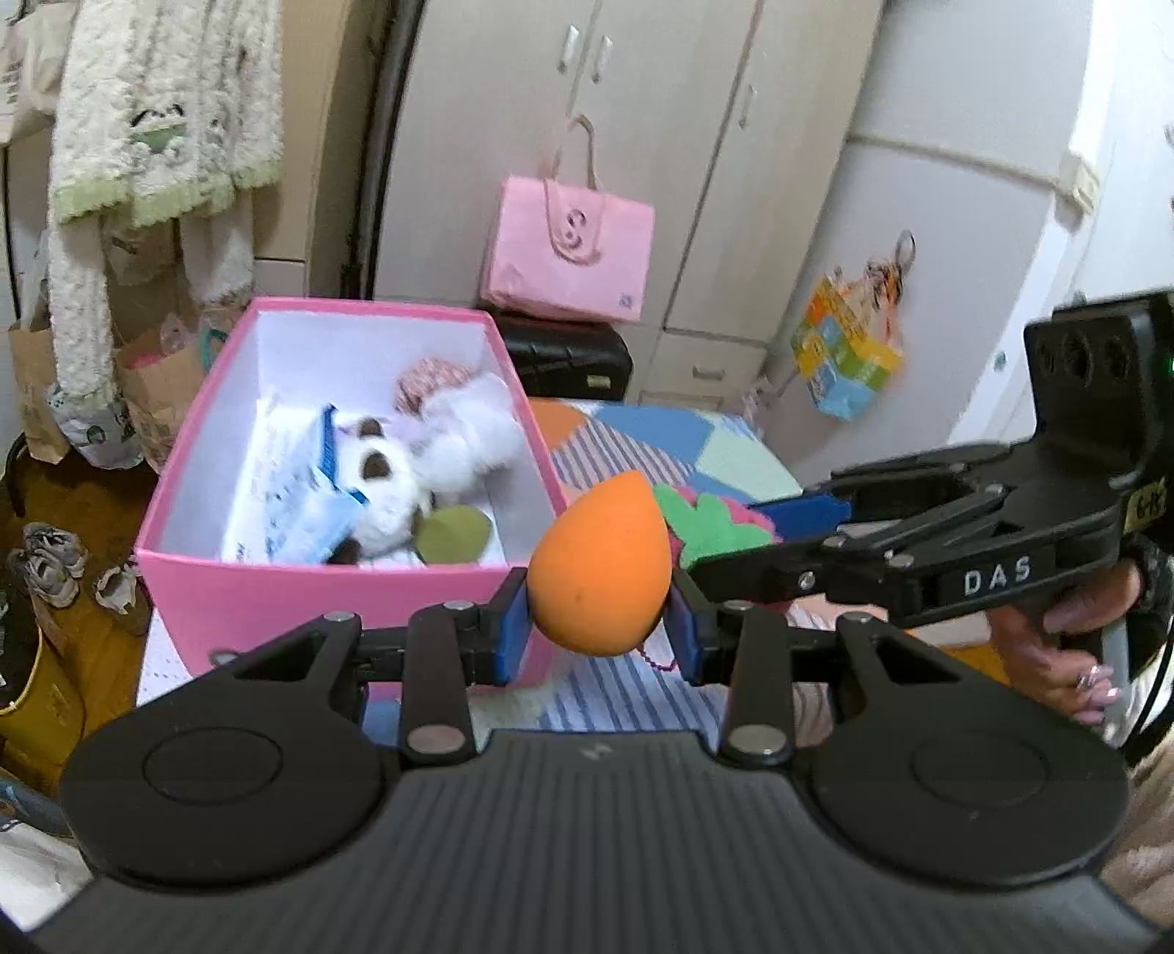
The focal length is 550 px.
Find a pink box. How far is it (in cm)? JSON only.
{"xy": [312, 352], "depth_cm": 41.4}
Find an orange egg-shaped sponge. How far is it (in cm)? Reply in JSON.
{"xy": [601, 568], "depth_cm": 12.0}
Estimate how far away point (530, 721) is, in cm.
27.6
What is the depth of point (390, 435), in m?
0.352
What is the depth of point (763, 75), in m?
0.994
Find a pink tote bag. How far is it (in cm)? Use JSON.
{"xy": [572, 249], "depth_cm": 103.8}
